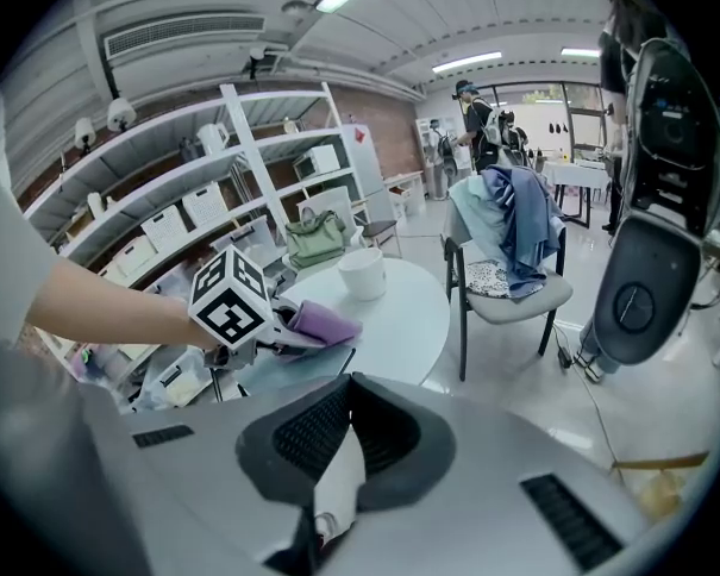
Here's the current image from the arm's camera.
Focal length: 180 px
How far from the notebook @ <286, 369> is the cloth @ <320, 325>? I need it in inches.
That's roughly 4.5 in.

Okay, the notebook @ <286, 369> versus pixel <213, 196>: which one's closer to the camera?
The notebook @ <286, 369> is nearer the lens.

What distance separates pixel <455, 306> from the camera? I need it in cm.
113.4 cm, roughly.

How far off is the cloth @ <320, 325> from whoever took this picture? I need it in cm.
About 25.7 cm.

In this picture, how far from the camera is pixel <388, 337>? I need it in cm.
Roughly 29.5 cm from the viewpoint.

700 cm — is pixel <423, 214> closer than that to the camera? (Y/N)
Y

